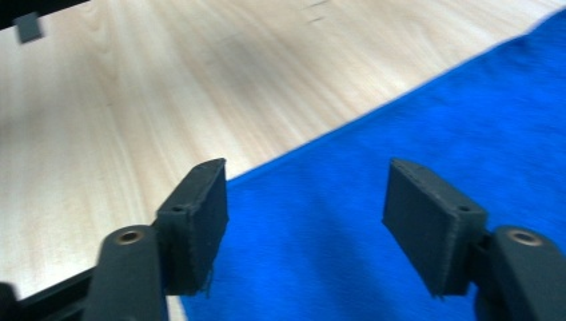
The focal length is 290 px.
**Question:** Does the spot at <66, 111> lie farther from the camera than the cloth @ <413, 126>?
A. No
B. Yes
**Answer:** B

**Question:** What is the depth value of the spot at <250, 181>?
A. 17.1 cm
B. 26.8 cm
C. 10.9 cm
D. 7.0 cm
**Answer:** A

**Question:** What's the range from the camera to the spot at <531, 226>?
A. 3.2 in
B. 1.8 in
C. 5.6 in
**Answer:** C

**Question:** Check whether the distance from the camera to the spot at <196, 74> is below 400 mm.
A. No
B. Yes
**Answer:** B

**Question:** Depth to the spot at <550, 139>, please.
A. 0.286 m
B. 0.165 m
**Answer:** B

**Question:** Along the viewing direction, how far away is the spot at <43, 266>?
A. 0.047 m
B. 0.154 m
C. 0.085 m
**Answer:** B

